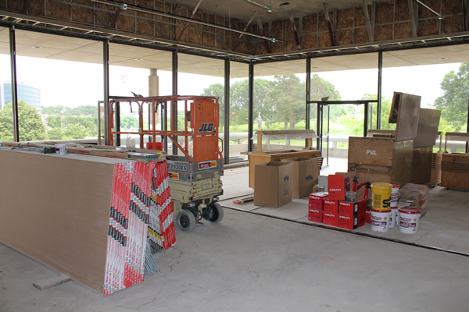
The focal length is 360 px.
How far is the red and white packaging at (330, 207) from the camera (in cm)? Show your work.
Endpoints: (328, 199), (328, 213)
Real span ≈ 22.5 cm
Span in pixels = 213 - 199 = 14 px
Distance from the camera = focal length × real span / span in pixels = 360 × 22.5 / 14 = 578.6 cm
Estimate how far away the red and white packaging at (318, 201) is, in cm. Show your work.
Endpoints: (308, 197), (328, 197)
Real span ≈ 31.8 cm
Span in pixels = 328 - 308 = 20 px
Distance from the camera = focal length × real span / span in pixels = 360 × 31.8 / 20 = 572.4 cm
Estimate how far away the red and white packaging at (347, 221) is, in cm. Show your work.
Endpoints: (338, 221), (357, 221)
Real span ≈ 29.5 cm
Span in pixels = 357 - 338 = 19 px
Distance from the camera = focal length × real span / span in pixels = 360 × 29.5 / 19 = 558.9 cm
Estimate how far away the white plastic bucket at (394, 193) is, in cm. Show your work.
Endpoints: (395, 183), (393, 207)
Real span ≈ 36.3 cm
Span in pixels = √((395 - 393)² + (207 - 183)²) = 24 px
Distance from the camera = focal length × real span / span in pixels = 360 × 36.3 / 24 = 544.5 cm
